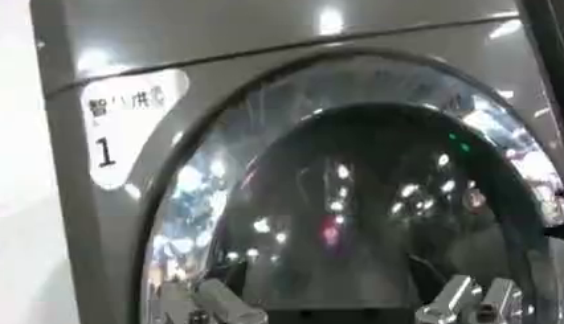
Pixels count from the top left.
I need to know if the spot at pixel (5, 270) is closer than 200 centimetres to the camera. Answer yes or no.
Yes.
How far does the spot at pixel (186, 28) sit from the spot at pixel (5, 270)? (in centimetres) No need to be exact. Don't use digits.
Ninety centimetres.
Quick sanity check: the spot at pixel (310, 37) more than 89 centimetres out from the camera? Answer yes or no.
No.
